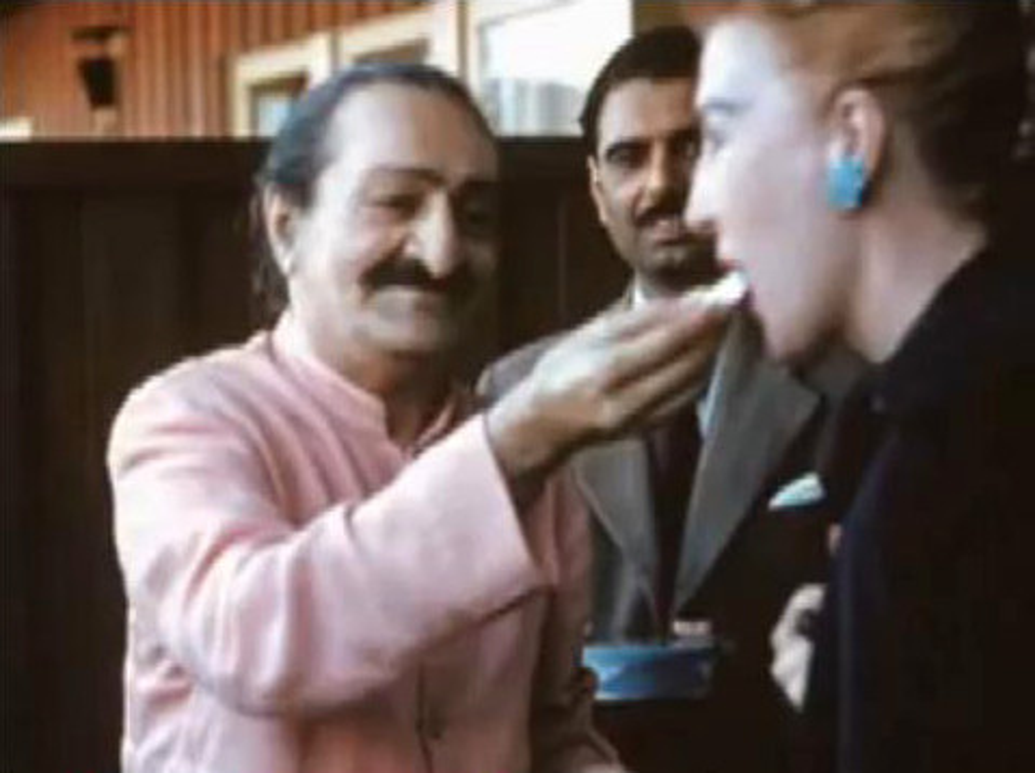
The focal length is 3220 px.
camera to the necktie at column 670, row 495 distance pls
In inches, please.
I'd say 117.3 inches.
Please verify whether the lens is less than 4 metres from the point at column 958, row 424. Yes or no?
Yes.
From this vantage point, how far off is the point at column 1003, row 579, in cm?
I'd say 229.9 centimetres.
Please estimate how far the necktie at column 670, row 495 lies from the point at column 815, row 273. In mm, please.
approx 644 millimetres
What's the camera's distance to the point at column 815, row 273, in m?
Approximately 2.367 metres.
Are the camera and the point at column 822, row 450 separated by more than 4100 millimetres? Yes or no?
No.
